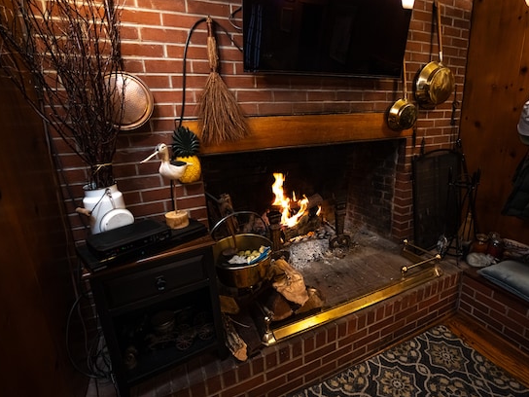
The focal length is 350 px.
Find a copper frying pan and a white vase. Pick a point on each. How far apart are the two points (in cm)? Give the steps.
Copper frying pan: at (434, 74), depth ≈ 200.4 cm
White vase: at (106, 208), depth ≈ 129.0 cm
Gap in the image plane ≈ 165.1 cm
Depth gap = 200.4 - 129.0 = 71.4 cm
Straight-line distance = √(gap in the image plane² + depth gap²) = √(165.1² + 71.4²) = 179.9 cm
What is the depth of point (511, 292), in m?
1.837
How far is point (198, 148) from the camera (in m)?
1.519
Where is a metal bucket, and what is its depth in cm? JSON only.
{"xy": [241, 270], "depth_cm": 148.2}
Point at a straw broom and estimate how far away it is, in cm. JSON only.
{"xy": [219, 103], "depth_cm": 149.6}
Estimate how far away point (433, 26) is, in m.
2.040
